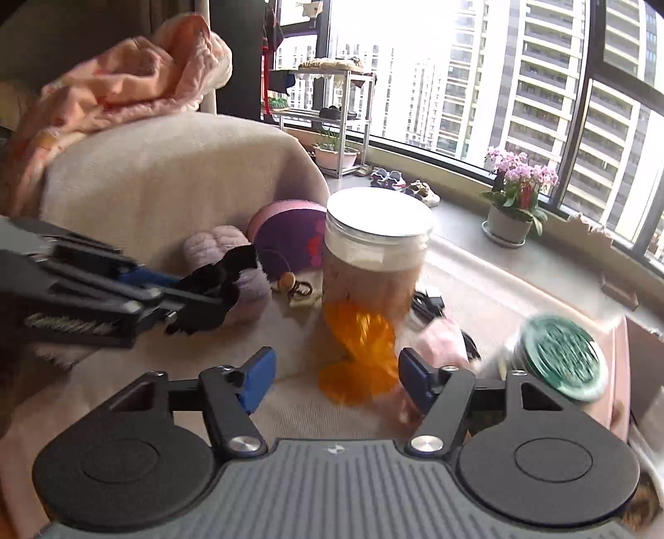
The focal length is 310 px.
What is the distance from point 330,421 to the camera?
19.4 cm

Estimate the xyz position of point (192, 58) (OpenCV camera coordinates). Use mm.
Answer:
(-229, -350, 349)

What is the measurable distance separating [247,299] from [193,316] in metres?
0.08

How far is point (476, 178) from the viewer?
5.929 ft

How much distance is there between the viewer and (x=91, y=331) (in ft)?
0.30

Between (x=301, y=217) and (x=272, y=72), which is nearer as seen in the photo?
(x=301, y=217)

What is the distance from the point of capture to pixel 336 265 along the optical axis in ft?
0.71

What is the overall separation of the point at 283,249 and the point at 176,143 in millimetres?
144

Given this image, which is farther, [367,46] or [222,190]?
[367,46]

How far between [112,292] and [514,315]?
33.0cm

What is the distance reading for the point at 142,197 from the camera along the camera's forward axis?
20.3 cm

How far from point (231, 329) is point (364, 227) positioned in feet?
0.48

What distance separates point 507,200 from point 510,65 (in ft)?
3.04

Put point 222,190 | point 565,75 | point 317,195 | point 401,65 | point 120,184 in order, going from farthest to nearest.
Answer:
point 401,65 → point 565,75 → point 317,195 → point 222,190 → point 120,184

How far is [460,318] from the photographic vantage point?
10.86 inches

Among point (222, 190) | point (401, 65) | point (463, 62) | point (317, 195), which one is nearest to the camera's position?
point (222, 190)

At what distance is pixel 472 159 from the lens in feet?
6.09

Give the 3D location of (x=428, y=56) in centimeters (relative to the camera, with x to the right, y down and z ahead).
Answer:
(61.9, -154.8, 164.1)

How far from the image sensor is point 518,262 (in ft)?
4.60

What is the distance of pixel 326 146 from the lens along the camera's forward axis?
6.992ft

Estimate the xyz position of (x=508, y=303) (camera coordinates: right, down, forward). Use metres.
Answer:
(0.182, 0.023, 0.293)

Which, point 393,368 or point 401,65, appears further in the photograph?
point 401,65

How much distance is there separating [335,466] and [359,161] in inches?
92.59
